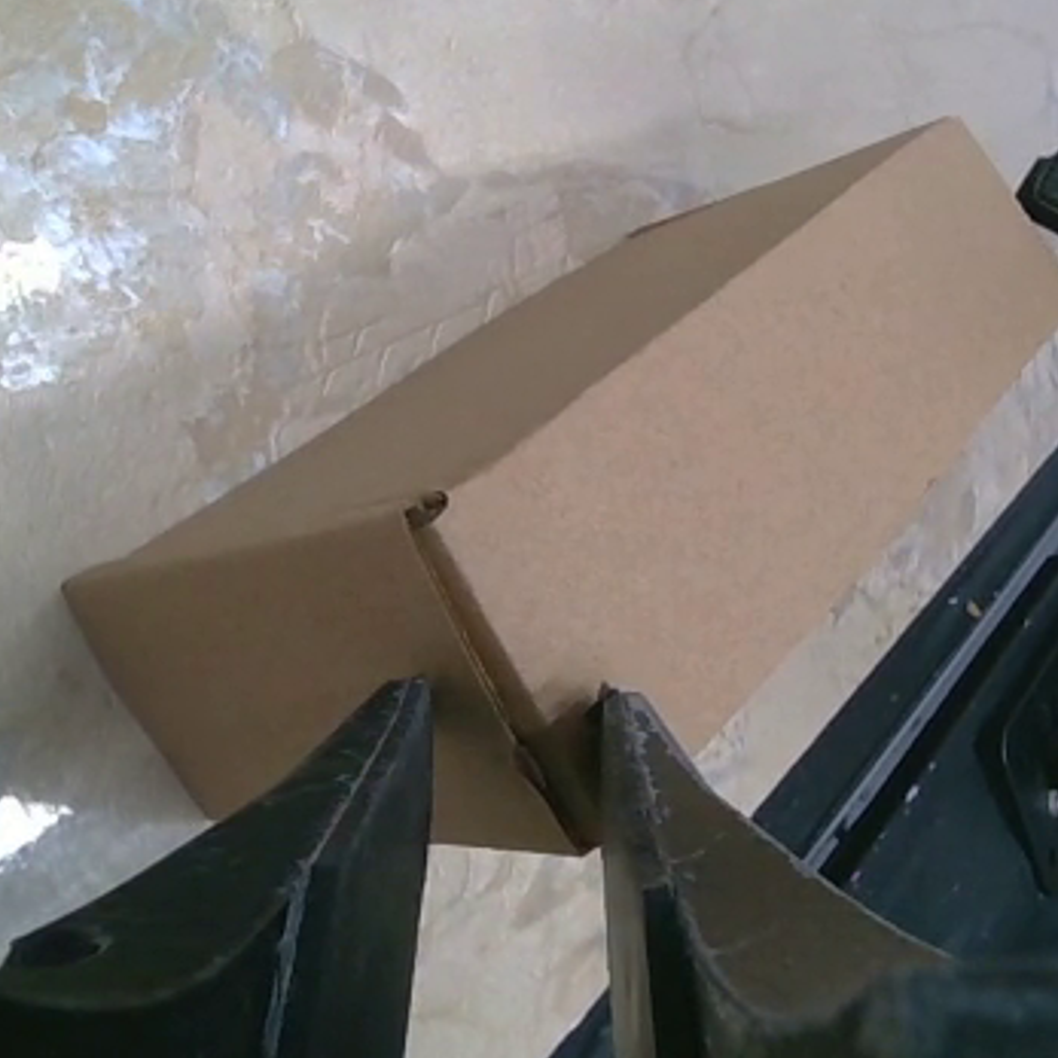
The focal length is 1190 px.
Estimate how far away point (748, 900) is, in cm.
8.2
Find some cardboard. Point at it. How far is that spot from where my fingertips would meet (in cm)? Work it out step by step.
Where the fingertips would meet: pixel (511, 712), depth ~ 14.8 cm
Cardboard: pixel (629, 489), depth ~ 15.8 cm
Forward = object depth - fingertip depth = 15.8 - 14.8 = 1.0 cm
Right of the fingertips ~ 1.5 cm
Down from the fingertips ~ -2.8 cm
Distance = sqrt(forward**2 + right**2 + down**2) = sqrt(1.0**2 + 1.5**2 + (-2.8)**2) = 3.3 cm
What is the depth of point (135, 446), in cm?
20.9
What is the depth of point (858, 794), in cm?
37.1
